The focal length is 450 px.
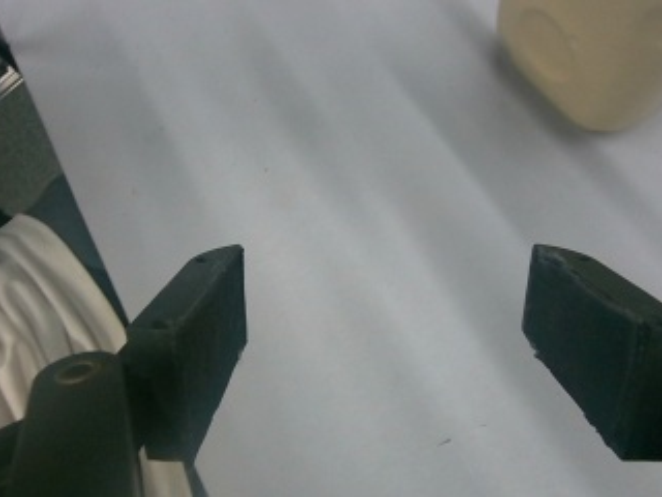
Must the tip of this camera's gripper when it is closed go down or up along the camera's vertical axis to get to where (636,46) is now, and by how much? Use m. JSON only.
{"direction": "up", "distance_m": 0.068}

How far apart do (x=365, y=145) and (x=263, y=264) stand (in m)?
0.08

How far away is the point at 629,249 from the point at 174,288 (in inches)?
7.57

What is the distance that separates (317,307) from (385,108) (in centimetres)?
11.0

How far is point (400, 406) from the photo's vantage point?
20.9 centimetres

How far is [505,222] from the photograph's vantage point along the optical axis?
8.23 inches

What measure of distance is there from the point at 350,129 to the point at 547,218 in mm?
109

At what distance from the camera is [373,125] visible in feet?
0.78

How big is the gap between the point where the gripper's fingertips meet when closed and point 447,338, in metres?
0.11

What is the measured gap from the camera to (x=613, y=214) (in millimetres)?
195

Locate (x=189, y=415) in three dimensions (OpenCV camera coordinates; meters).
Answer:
(-0.022, 0.026, 0.071)

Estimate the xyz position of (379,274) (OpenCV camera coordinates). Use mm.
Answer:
(24, 13, 222)

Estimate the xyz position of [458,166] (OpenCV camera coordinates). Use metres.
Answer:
(0.063, -0.040, 0.220)

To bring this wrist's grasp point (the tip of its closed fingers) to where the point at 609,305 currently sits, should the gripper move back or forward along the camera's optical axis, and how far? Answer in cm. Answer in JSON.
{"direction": "back", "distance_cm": 3.8}

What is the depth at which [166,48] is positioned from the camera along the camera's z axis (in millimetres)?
289

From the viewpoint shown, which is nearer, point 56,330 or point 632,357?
point 632,357

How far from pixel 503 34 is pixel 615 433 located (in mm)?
183

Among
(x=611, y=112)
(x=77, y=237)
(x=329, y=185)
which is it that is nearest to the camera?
(x=611, y=112)

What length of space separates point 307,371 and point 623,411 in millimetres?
169

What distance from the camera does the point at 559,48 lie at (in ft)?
0.54

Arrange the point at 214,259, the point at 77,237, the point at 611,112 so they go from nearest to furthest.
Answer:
the point at 214,259
the point at 611,112
the point at 77,237

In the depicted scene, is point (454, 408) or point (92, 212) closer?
point (454, 408)

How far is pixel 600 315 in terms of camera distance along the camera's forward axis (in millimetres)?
76

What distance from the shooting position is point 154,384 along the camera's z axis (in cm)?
6.9

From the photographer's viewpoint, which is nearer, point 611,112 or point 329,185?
point 611,112

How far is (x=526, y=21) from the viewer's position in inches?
6.83

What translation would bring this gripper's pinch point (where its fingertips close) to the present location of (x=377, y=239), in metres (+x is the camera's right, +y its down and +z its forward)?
(0.011, -0.011, 0.114)
